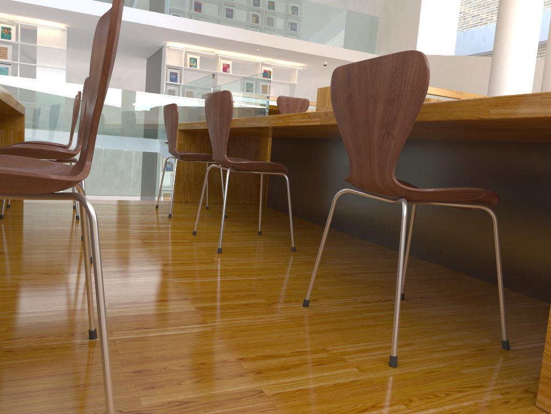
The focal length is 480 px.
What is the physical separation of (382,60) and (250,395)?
78 cm

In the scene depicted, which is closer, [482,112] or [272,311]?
[482,112]

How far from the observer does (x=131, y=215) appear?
2874mm

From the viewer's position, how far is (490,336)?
4.25ft

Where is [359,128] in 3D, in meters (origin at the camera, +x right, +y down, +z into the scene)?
(0.21, -0.20, 1.22)

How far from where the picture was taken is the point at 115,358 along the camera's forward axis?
0.99 metres

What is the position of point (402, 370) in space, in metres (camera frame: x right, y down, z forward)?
(0.28, 0.36, 1.05)

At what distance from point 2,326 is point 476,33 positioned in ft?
27.9

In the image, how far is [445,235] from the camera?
2.12 m

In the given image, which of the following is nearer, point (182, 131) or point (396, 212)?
point (396, 212)

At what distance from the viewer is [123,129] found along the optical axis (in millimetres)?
3495

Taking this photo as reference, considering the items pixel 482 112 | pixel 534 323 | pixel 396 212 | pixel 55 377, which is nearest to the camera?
pixel 55 377

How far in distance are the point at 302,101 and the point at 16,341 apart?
14.5 ft

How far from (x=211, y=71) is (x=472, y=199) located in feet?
29.5

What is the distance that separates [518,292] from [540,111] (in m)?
1.06

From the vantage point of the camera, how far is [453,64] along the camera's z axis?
8.05 m

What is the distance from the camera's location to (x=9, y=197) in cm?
78

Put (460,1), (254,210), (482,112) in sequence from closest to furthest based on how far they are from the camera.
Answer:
1. (482,112)
2. (254,210)
3. (460,1)

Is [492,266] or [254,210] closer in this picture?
[492,266]

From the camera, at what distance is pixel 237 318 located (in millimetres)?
1279

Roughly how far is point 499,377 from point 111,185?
3.04m

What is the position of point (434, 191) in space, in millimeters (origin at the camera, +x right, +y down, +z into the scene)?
(360, -36, 1081)

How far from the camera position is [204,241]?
228 centimetres
